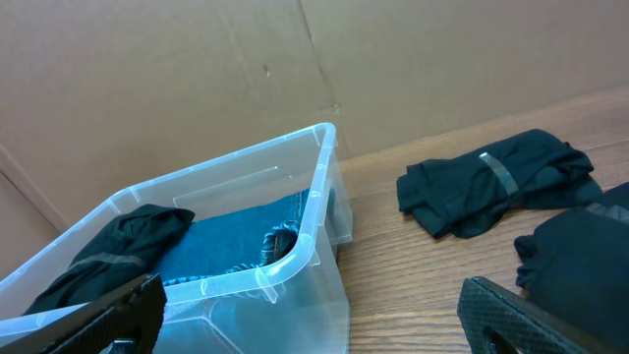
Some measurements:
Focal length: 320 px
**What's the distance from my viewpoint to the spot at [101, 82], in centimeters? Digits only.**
66.4

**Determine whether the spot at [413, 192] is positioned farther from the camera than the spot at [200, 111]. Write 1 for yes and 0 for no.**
0

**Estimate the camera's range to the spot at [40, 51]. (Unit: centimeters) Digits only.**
65.4

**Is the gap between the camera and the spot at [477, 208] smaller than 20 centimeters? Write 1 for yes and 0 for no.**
0

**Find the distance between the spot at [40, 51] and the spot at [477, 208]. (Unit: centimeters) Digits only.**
85.4

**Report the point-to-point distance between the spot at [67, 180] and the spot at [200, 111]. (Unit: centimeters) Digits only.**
45.1

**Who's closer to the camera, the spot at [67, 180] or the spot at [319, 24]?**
spot at [319, 24]

